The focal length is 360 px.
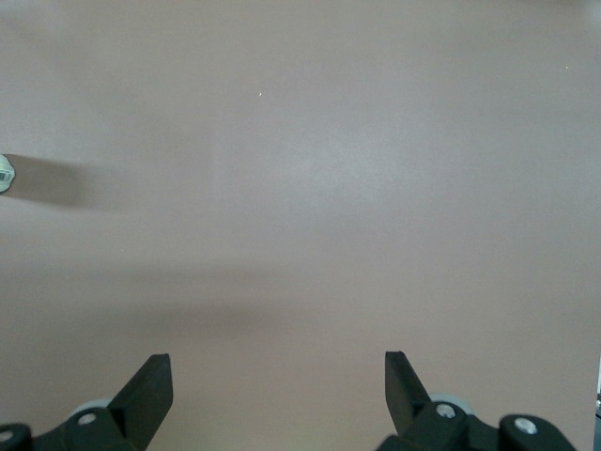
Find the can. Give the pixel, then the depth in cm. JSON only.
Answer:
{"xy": [5, 175], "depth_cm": 60.2}

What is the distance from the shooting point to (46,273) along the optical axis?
0.64 m

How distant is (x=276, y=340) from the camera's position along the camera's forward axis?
67.5cm

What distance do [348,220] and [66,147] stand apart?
0.52m

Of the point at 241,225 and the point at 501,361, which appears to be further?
the point at 501,361

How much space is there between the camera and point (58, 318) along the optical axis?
64.8 centimetres

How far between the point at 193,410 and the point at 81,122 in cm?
55.7

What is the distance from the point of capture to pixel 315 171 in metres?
0.66

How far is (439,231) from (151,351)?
57.8cm

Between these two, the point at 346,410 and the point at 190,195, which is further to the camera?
the point at 346,410

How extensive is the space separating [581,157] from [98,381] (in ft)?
3.27

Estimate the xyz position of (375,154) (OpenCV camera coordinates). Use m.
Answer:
(0.133, -0.133, 0.665)

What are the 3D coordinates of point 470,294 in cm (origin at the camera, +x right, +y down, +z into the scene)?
(32.0, 12.9, 69.3)

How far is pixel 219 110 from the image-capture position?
64.3 centimetres

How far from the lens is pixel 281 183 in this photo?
658mm

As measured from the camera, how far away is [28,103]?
0.62m

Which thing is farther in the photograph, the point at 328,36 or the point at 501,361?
the point at 501,361

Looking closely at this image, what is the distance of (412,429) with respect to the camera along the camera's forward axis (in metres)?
0.10
